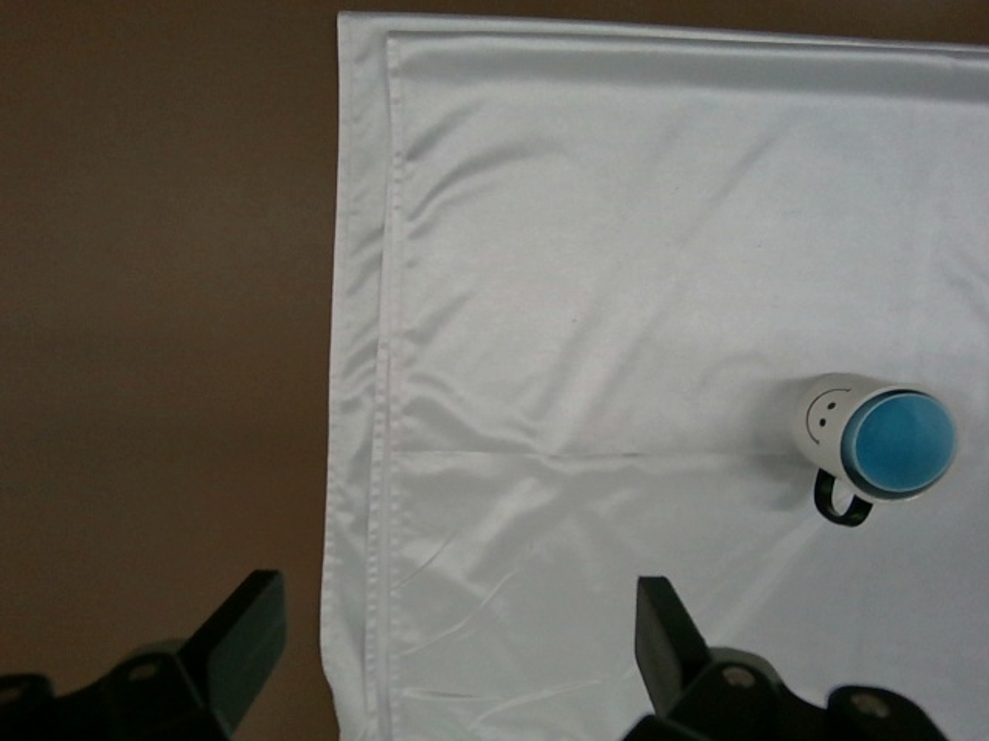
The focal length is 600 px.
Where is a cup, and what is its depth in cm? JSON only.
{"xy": [876, 436], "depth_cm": 44.6}
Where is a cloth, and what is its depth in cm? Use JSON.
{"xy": [615, 235], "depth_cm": 51.3}
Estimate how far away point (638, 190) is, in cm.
50.6
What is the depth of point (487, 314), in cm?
52.7
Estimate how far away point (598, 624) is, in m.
0.568
